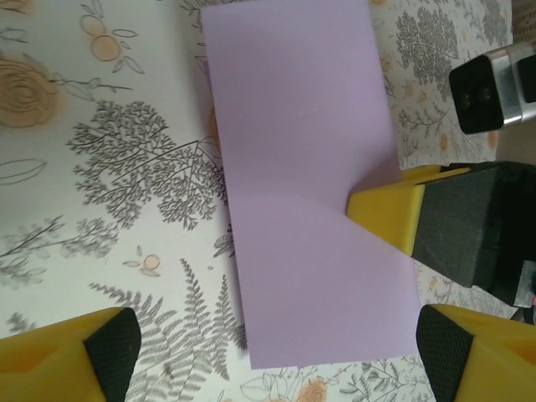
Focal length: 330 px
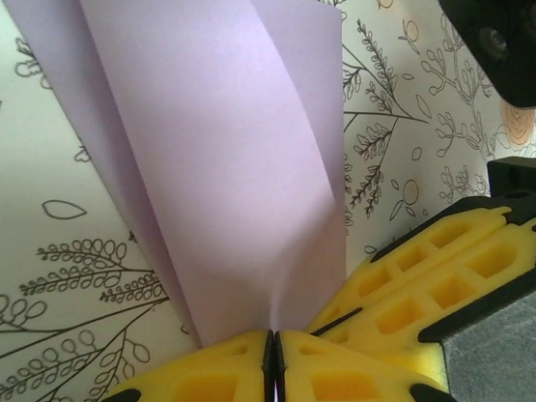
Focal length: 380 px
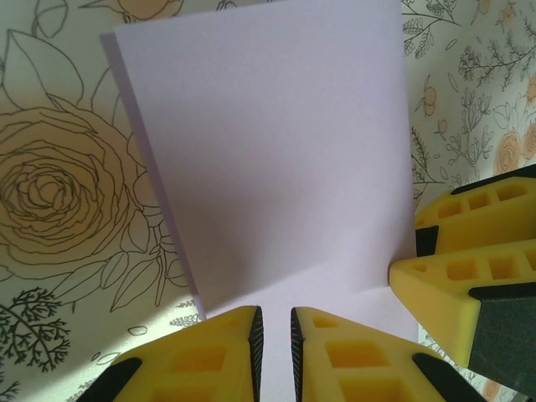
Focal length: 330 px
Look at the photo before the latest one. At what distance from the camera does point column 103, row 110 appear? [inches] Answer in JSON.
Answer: {"answer_in": 3}
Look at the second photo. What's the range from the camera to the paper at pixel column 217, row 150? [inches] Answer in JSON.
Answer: {"answer_in": 3}
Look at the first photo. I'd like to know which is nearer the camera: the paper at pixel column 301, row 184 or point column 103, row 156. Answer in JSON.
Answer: {"answer": "point column 103, row 156"}
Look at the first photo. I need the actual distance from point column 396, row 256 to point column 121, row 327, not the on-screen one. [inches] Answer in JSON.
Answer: {"answer_in": 6}
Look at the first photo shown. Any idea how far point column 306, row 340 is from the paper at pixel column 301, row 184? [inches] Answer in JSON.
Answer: {"answer_in": 3}
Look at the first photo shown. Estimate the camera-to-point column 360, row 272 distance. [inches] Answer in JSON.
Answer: {"answer_in": 7}
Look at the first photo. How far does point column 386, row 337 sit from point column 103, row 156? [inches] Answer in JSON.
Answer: {"answer_in": 7}
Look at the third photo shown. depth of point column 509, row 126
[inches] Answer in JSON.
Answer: {"answer_in": 9}
